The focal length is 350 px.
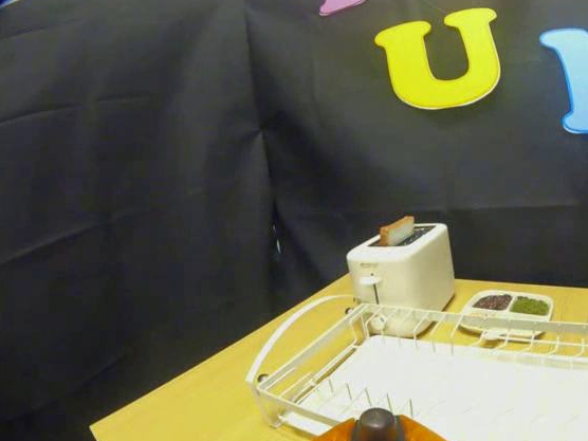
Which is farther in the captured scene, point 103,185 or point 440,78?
point 103,185

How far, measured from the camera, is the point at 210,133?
1.059 meters

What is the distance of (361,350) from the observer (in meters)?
0.499

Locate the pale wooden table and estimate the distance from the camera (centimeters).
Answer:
(191, 428), 38.2 centimeters

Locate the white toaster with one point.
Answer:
[400,271]

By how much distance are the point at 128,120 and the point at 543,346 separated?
3.740ft

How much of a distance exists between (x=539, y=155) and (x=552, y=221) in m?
0.168

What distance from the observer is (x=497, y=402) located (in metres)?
0.289

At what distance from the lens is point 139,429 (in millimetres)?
398

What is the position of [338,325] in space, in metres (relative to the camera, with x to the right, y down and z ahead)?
(0.061, 0.171, 0.472)

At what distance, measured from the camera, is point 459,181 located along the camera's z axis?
0.736m

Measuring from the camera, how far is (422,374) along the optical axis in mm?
394

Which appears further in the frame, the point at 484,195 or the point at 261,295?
the point at 261,295

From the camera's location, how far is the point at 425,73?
75.0 centimetres

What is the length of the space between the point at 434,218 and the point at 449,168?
0.148 m

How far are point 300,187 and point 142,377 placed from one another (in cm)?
82.3

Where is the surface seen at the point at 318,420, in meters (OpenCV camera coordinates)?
(0.014, 0.219, 0.284)

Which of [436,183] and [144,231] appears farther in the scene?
[144,231]

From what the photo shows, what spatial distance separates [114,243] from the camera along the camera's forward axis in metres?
0.875

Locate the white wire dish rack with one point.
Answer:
(455, 392)
